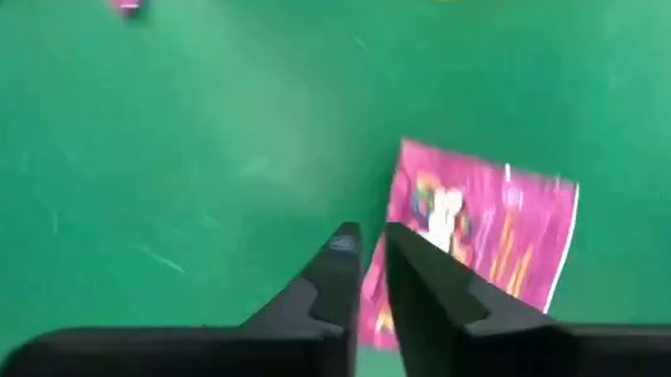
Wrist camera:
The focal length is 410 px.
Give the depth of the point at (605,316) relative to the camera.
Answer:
The point at (605,316) sits 0.159 metres from the camera.
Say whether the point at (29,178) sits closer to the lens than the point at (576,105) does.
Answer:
no
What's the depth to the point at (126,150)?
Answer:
In camera coordinates, the point at (126,150) has a depth of 0.180 metres.
